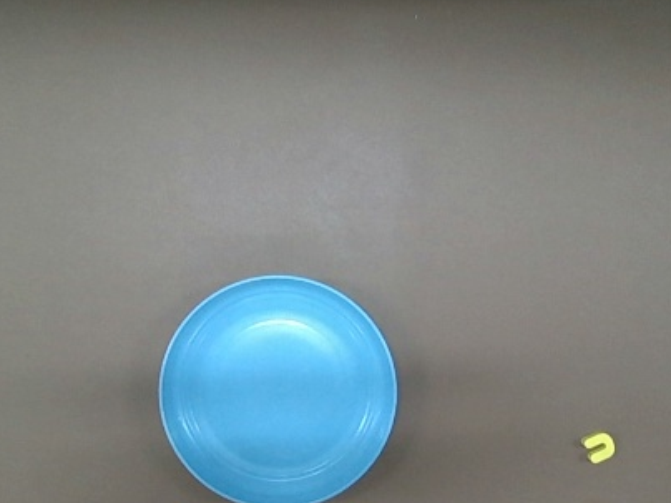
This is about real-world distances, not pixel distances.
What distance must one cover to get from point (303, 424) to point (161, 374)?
0.13 m

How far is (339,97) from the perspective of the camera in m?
0.56

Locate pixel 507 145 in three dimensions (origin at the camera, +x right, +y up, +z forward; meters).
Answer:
(0.148, 0.091, 0.569)

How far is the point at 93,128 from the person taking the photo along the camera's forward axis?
0.55 m

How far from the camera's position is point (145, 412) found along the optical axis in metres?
0.55

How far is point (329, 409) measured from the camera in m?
0.55

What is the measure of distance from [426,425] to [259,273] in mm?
197

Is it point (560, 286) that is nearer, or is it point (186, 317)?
point (186, 317)

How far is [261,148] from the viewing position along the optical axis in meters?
0.56

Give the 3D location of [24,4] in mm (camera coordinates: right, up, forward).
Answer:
(-266, 211, 553)

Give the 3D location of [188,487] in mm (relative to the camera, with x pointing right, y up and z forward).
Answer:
(-129, -207, 547)

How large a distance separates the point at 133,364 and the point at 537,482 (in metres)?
0.37

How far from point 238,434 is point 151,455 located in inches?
3.14

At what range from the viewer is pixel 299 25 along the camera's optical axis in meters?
0.56

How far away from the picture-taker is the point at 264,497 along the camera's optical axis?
0.53m

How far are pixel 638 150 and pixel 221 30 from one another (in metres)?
0.38

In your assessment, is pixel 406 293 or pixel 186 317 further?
pixel 406 293

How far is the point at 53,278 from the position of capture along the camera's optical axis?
21.56 inches

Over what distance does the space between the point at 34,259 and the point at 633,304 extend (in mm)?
524

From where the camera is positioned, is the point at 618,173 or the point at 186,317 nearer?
the point at 186,317

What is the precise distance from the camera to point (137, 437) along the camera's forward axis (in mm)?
547
